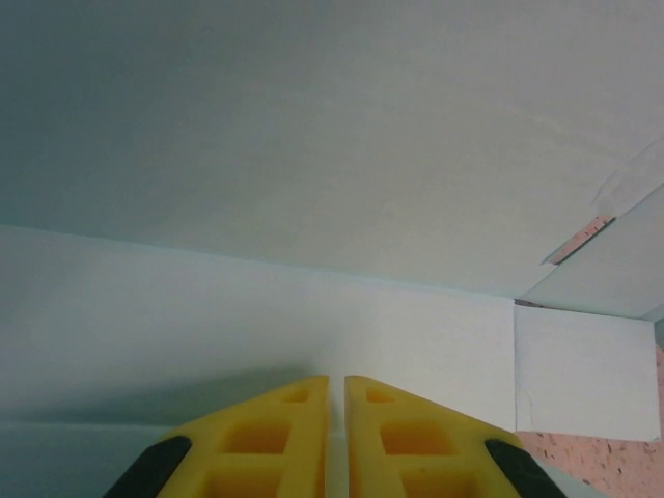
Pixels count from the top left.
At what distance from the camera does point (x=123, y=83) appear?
About 7.0 cm.

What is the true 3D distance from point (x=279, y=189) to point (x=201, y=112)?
About 2.3 cm.

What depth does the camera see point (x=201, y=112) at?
About 7.6 cm.

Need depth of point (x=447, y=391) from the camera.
About 11.3 cm.

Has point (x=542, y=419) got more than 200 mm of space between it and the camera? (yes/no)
No.

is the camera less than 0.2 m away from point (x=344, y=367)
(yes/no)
Yes.

